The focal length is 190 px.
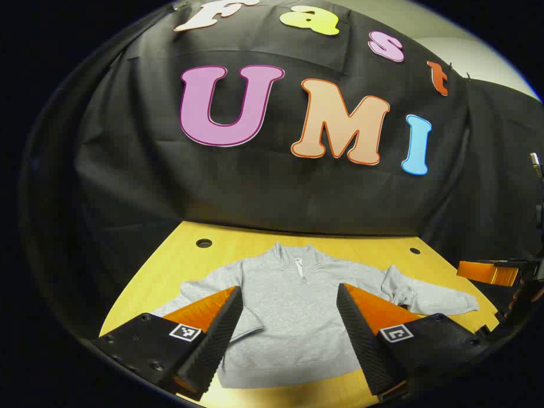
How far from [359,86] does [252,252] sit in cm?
62.8

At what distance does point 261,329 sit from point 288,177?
444 millimetres

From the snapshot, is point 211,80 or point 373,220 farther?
point 373,220

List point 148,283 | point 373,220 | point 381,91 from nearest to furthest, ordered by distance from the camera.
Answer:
point 148,283 → point 381,91 → point 373,220

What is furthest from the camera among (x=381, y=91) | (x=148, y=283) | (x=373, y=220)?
(x=373, y=220)

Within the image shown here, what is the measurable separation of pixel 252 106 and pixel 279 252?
45.7 centimetres

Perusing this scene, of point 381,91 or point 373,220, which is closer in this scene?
point 381,91

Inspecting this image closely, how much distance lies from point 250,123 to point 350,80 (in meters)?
0.33

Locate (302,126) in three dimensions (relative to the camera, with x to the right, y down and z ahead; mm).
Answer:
(78, -238, 465)

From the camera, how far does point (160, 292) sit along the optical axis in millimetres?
316

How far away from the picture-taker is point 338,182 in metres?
0.54

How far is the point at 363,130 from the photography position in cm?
45.1

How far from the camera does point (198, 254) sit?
0.47 metres

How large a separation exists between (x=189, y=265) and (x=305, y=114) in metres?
0.54

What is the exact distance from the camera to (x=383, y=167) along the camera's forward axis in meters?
0.49

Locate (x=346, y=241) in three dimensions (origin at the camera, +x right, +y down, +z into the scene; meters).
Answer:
(0.251, 0.145, 0.591)

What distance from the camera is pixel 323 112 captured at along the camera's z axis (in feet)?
1.44

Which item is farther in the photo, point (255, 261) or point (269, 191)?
point (269, 191)

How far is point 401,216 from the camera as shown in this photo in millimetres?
555

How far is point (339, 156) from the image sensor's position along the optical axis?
1.634ft

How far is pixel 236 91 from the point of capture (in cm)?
42.6

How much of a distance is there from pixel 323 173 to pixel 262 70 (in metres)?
0.39

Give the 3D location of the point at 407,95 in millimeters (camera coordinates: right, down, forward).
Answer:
(406, -395, 376)
